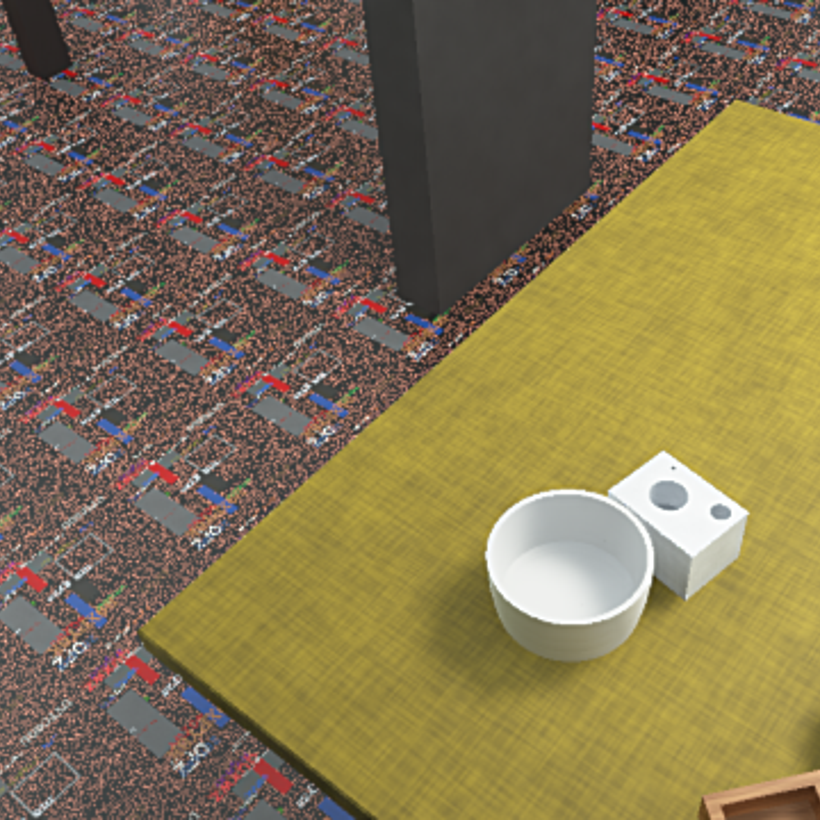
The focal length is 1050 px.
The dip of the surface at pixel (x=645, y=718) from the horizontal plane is 0°.
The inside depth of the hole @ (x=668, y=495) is 3 cm.
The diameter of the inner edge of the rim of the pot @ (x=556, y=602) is 11 cm.
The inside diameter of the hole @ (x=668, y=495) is 3 cm.
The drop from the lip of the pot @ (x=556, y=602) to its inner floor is 5 cm.
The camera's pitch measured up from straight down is 45°.
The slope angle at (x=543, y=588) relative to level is 0°.
